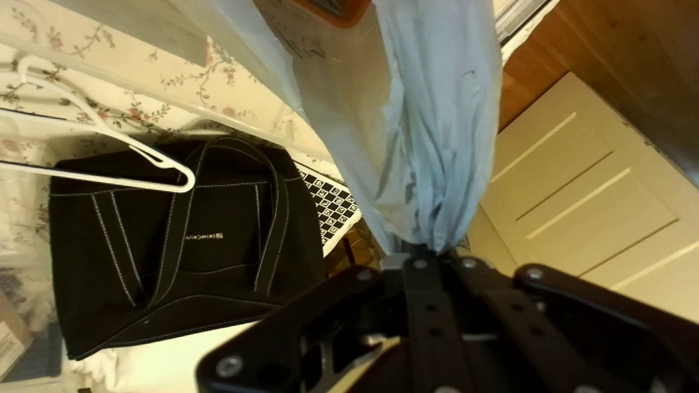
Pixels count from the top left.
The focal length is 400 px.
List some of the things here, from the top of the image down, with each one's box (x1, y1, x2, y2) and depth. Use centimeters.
- white panel door: [482, 73, 699, 320], 171.2 cm
- black tote bag: [49, 136, 324, 360], 68.4 cm
- black and white patterned box: [297, 163, 361, 255], 86.1 cm
- cardboard box: [0, 291, 33, 381], 87.5 cm

